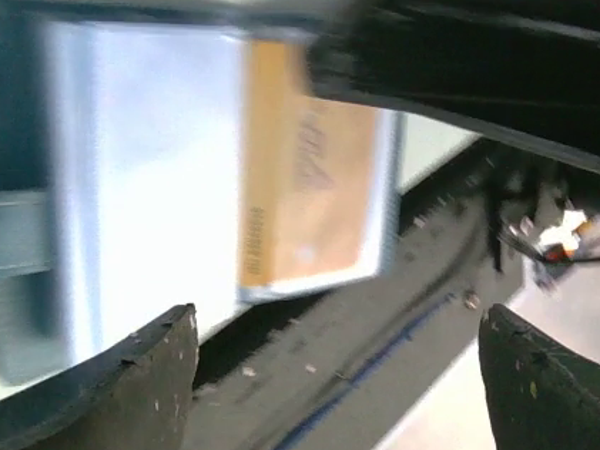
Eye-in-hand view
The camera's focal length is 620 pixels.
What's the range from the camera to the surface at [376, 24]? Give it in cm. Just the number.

12.5

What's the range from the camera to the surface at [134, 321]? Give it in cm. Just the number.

18.2

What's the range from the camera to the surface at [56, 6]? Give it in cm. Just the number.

15.9

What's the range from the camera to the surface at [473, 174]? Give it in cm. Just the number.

33.0

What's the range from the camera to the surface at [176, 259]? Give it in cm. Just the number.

18.8

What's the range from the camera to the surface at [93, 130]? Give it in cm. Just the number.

15.7

